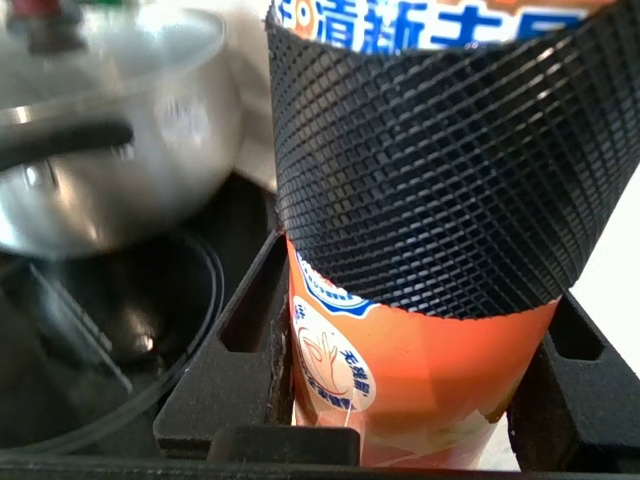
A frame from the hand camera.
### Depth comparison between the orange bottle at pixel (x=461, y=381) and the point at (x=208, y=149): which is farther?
the point at (x=208, y=149)

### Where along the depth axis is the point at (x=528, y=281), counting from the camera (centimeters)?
approximately 6.4 cm

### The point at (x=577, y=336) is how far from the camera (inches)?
approximately 3.6 in

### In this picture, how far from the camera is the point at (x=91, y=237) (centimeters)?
approximately 33.1 cm

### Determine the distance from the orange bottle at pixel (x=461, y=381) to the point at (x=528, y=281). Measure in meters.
approximately 0.023 m

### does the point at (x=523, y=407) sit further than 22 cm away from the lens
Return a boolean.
false

